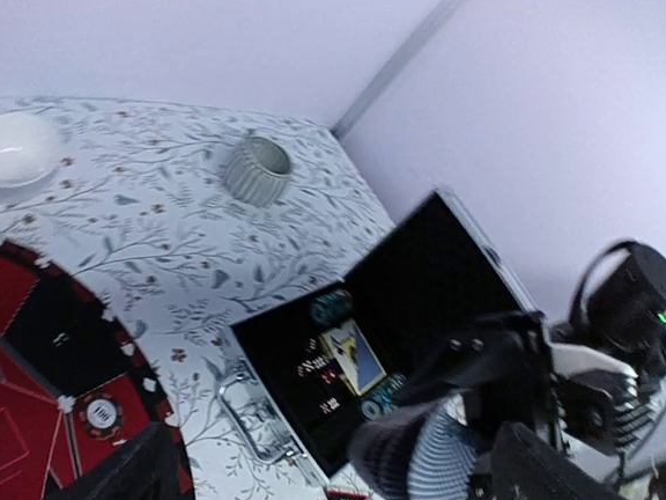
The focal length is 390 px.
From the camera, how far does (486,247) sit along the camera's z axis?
41.0 centimetres

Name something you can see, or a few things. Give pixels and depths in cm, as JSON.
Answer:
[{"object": "held cards", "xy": [429, 464], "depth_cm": 15.3}, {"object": "case", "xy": [303, 360], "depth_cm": 46.4}]

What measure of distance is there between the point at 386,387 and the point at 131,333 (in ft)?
1.046

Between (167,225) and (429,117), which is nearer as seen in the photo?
(167,225)

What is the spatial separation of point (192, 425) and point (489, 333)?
29.3cm

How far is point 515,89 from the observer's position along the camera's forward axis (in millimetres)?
671

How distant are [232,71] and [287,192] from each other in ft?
0.799

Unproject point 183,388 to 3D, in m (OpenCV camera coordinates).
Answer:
(-0.153, 0.141, 0.367)

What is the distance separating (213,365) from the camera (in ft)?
1.330

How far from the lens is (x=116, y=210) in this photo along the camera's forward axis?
0.437m

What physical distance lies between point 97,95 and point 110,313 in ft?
1.222

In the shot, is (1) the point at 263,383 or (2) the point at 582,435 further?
(1) the point at 263,383

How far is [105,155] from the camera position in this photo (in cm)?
46.9

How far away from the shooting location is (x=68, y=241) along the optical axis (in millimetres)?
373

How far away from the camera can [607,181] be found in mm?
582

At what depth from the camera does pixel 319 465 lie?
369 millimetres

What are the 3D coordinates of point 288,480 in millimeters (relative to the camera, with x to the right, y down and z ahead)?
(-48, 246, 370)

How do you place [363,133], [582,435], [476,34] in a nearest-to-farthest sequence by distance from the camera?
[582,435], [476,34], [363,133]
